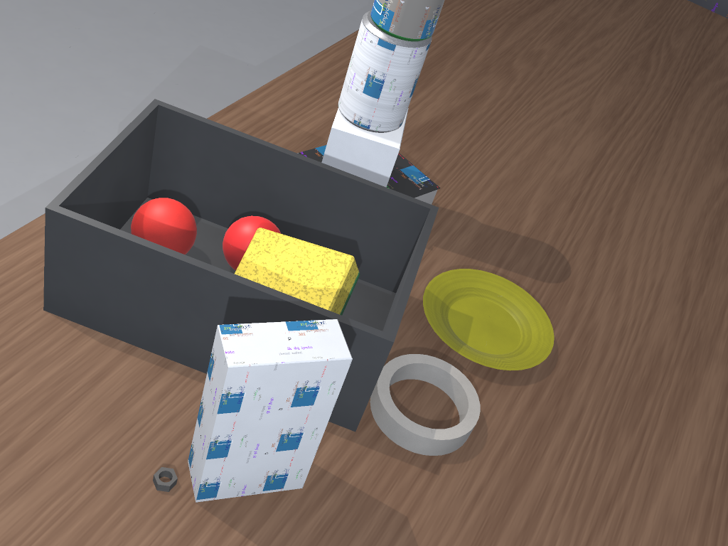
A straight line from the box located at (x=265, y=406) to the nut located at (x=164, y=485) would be 12.4 cm long.
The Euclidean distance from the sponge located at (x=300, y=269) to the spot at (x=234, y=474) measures 19.8 cm.
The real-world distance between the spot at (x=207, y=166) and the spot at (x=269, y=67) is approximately 171.7 cm.
